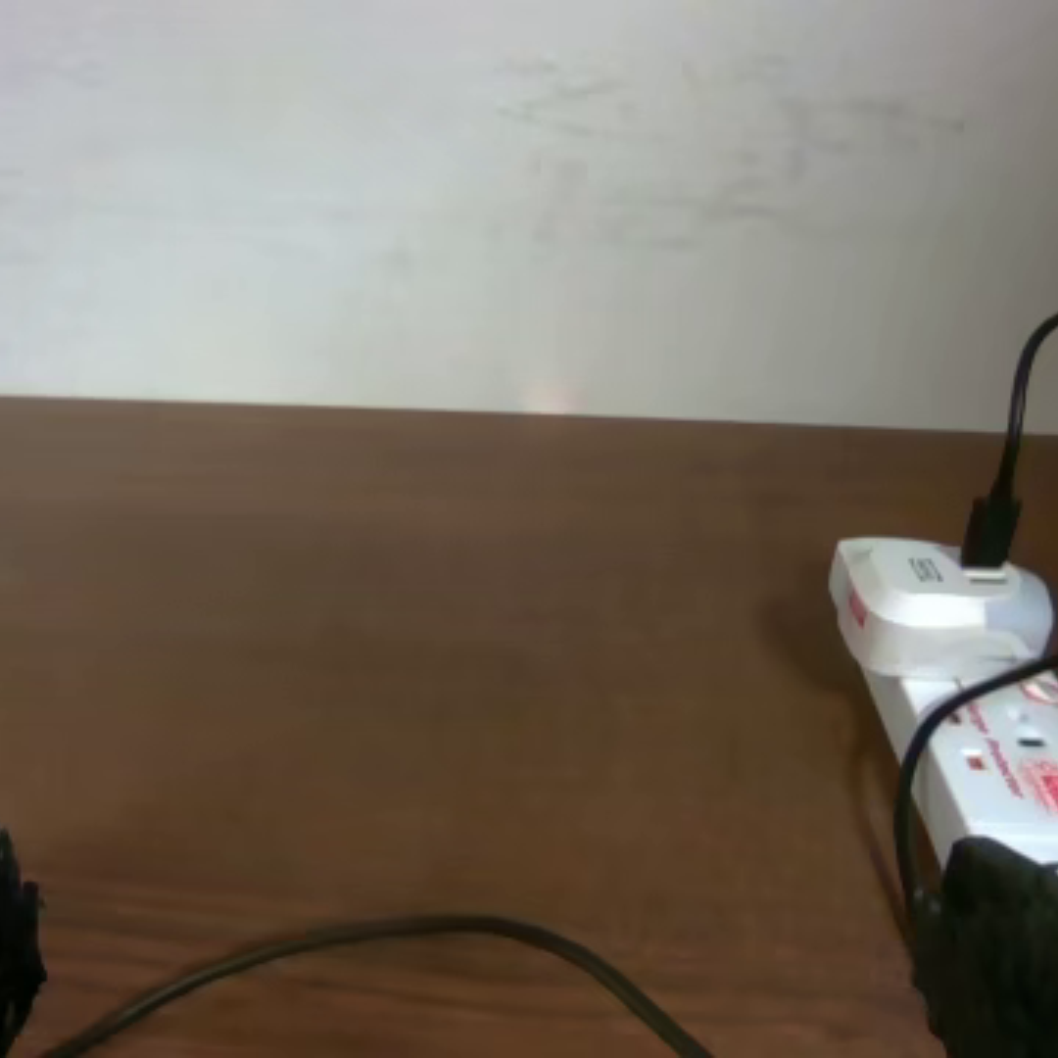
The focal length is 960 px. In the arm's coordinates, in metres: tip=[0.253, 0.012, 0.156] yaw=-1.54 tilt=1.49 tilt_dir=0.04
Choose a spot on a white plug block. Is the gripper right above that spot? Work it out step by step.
White plug block: pixel (1018, 783)
Spot straight below the gripper: below the image
Error right in the image ~ 0.170 m
Error up in the image ~ 0.161 m
Image right, in the arm's axes = (cos(yaw), sin(yaw)) = (cos(-1.54), sin(-1.54)) = (0.031, -1.000)
Image up, in the arm's axes = (-sin(yaw), cos(yaw)) = (1.000, 0.031)
Move = error right * image right + error up * image up = 0.170 * (0.031, -1.000) + 0.161 * (1.000, 0.031) = (0.166, -0.165) m
Target = tip + move = (0.253, 0.012) + (0.166, -0.165) = (0.419, -0.153) m
Length of the move = sqrt(0.166**2 + (-0.165)**2) = 0.234 m
Lined up (within 0.02 m)? 0.234 >= 0.02, so no
